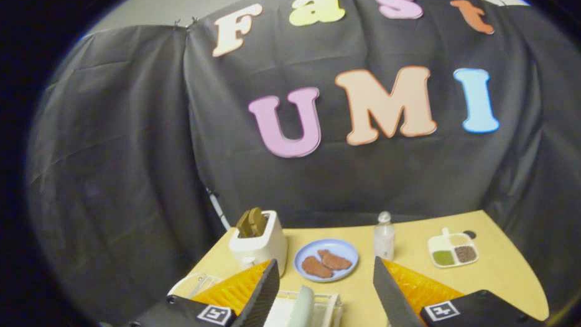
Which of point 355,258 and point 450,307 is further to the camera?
point 355,258

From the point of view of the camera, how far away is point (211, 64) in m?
0.863

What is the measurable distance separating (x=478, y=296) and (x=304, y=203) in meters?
0.903

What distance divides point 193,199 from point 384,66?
1.104 meters

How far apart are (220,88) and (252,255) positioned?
0.822 meters

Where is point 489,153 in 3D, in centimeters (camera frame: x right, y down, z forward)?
(77.7, -7.8, 51.9)

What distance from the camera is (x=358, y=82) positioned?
68.9 cm

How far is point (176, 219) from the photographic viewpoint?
85.4cm

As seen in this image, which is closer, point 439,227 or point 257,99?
point 439,227

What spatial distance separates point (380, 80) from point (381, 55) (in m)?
0.125

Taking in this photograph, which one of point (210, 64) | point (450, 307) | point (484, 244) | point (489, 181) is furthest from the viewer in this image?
point (210, 64)

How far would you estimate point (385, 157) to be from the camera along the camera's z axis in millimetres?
736

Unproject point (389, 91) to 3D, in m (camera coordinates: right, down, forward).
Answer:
(0.352, -0.321, 0.654)

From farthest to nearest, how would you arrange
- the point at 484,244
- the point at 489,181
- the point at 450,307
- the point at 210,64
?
1. the point at 210,64
2. the point at 489,181
3. the point at 484,244
4. the point at 450,307

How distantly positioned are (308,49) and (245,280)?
875mm

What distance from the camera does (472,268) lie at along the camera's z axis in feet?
1.065

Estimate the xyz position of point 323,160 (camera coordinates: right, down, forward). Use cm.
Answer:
(13.7, -1.4, 83.7)

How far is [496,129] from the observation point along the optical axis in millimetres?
487

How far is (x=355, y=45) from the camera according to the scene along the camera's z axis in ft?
2.118

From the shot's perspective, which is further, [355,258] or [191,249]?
[191,249]

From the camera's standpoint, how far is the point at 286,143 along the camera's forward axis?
2.862ft

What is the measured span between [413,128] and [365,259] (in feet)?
1.864

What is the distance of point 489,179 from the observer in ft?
1.742
